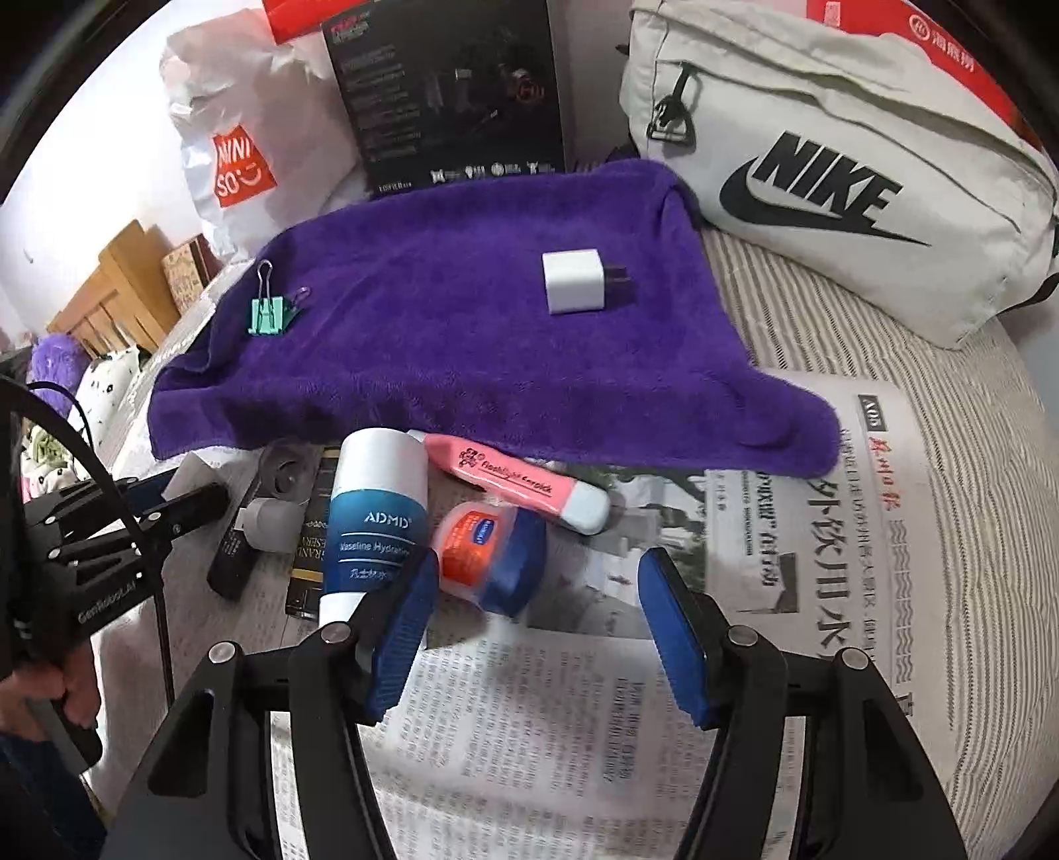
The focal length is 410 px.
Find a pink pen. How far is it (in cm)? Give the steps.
Pixel: (575, 503)
Opposite edges: (498, 496), (515, 458)
Size in the image = √((515 − 498)² + (496 − 458)²) = 42 px
Real size ≈ 1.5 cm
Distance from the camera = focal length × real size / size in the image = 410 × 1.5 / 42 = 14.6 cm
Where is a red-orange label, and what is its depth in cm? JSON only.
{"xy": [244, 174], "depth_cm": 24.6}
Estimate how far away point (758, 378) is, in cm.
12.2
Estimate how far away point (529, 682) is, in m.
0.12
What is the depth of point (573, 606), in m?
0.13
